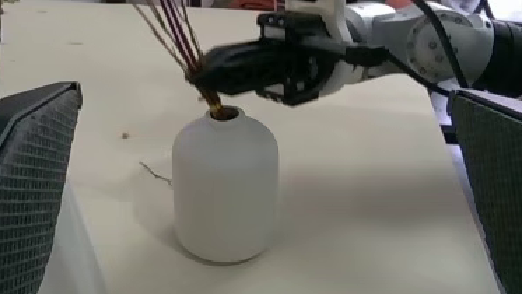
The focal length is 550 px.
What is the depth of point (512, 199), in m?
0.080
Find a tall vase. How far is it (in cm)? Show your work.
Position in the image: (223, 158)
Endpoints: (225, 121), (225, 262)
Apparent size = 262 − 121 = 141 px
True size ≈ 9.6 cm
Distance = focal length × true size / apparent size = 550 × 9.6 / 141 = 37.4 cm
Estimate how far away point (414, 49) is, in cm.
40.1
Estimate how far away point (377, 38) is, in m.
0.402
